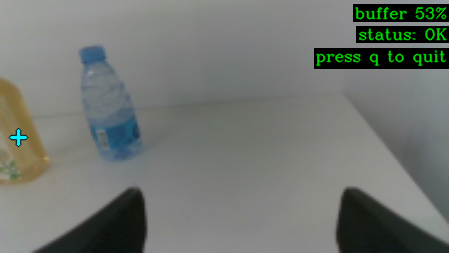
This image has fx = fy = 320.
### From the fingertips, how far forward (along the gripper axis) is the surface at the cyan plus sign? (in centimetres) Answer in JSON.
{"result_cm": 29.7}

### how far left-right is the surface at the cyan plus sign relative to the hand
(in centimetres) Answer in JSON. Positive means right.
{"right_cm": -28.6}

